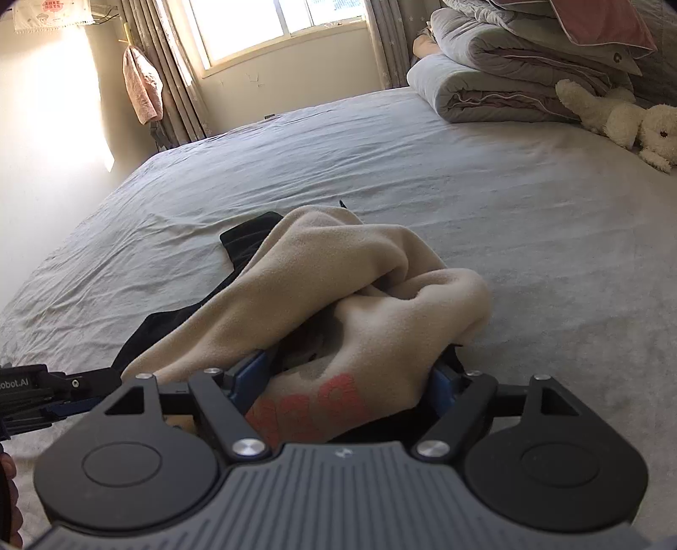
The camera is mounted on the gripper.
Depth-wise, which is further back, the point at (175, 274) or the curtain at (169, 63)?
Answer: curtain at (169, 63)
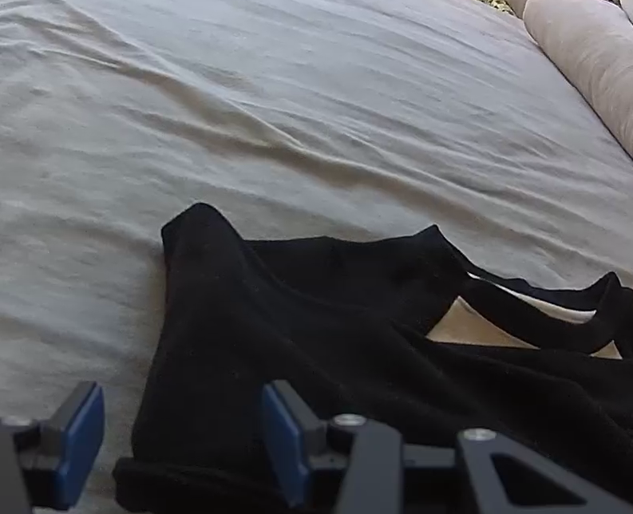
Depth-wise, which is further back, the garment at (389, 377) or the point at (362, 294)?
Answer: point at (362, 294)
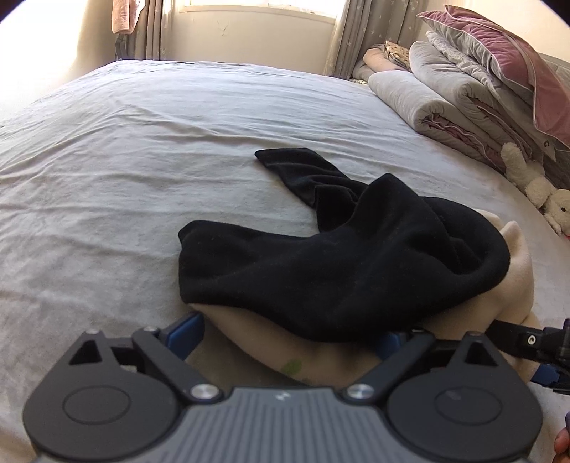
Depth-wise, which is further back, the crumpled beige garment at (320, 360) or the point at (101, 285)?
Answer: point at (101, 285)
